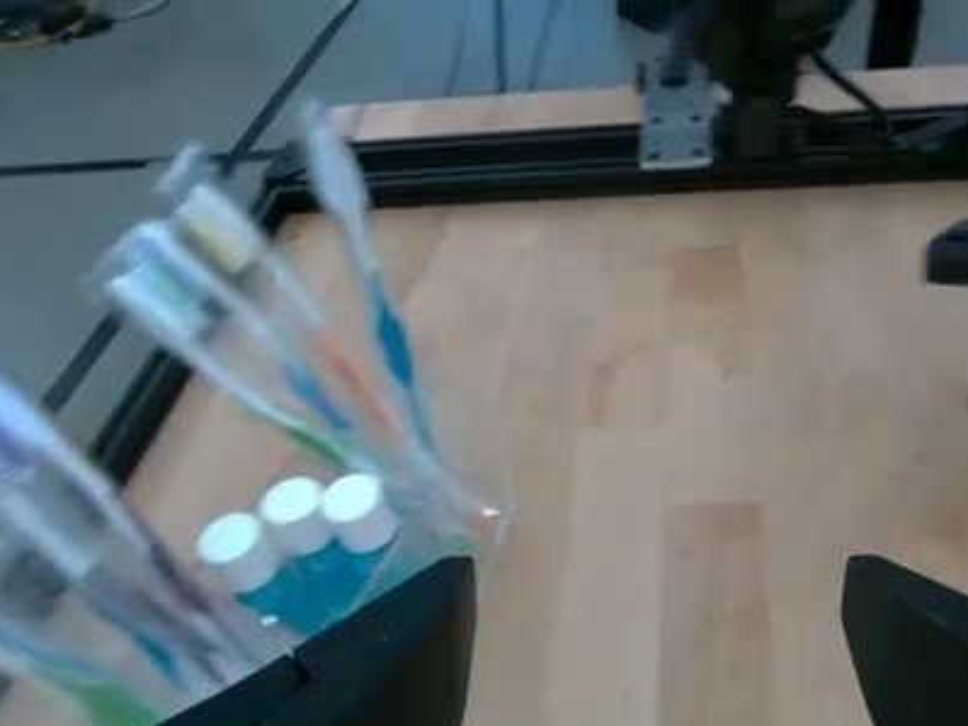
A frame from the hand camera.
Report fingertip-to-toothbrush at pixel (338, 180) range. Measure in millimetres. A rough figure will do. 236 millimeters.
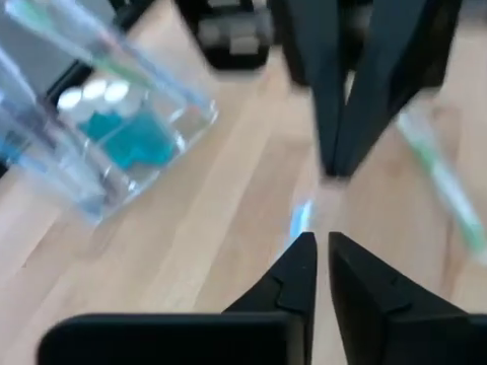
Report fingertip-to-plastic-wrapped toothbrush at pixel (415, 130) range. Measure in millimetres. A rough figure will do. 261 millimeters.
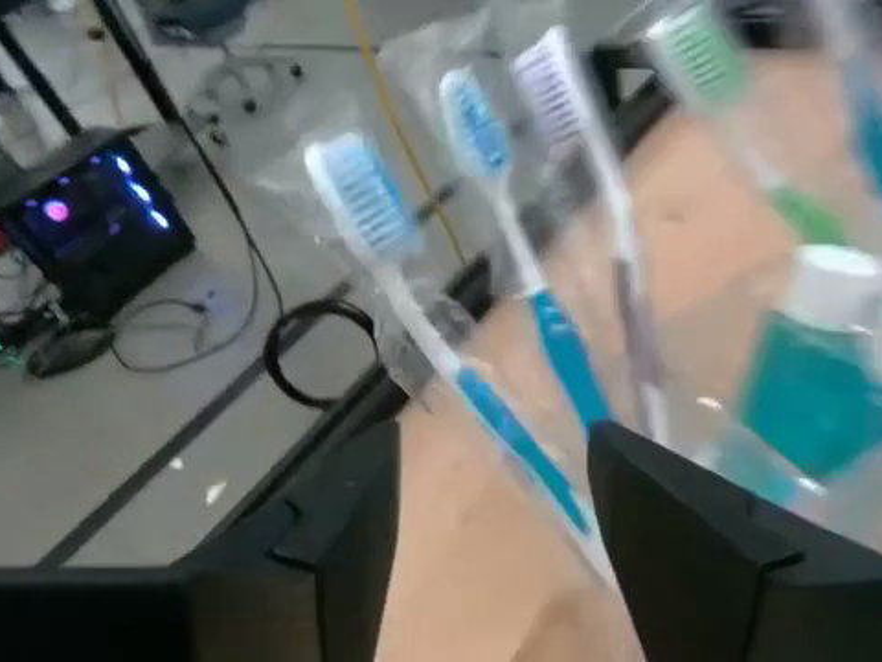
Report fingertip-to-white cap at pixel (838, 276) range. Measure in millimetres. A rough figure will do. 122 millimeters.
